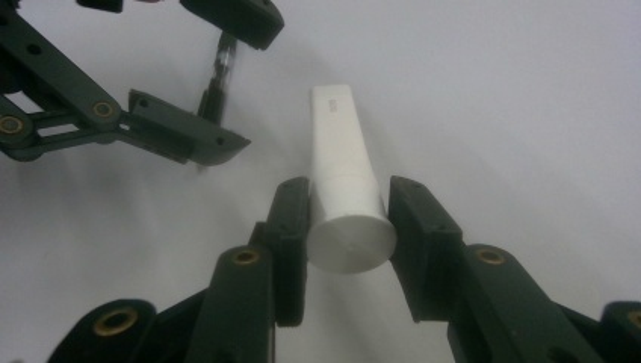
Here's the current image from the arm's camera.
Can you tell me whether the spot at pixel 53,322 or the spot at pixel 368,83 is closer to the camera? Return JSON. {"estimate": "spot at pixel 53,322"}
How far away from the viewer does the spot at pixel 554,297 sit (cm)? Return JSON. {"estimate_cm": 13.4}
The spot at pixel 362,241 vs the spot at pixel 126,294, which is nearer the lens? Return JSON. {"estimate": "spot at pixel 362,241"}
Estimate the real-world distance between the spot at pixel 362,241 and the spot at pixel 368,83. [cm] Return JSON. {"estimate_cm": 15.1}
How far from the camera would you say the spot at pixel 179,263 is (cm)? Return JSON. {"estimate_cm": 15.2}
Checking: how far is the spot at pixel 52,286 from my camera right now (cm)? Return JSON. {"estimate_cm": 14.9}
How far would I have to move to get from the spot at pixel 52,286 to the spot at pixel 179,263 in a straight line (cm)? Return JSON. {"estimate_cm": 5.8}
